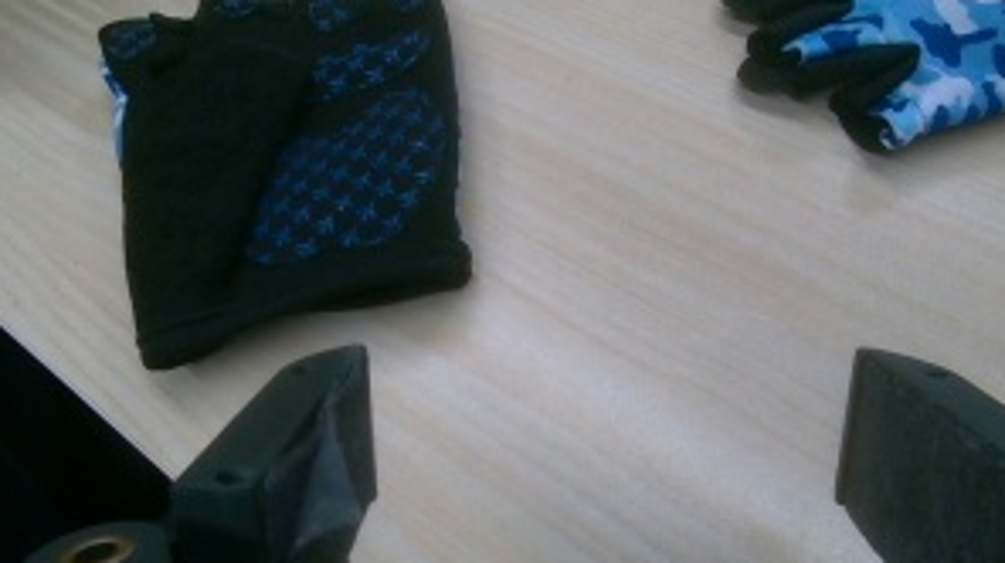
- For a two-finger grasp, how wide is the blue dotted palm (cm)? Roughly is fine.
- The physical width of the blue dotted palm comes out to 5 centimeters.
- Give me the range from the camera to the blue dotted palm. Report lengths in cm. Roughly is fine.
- Along the camera's viewing axis, the blue dotted palm is 17 centimeters out.
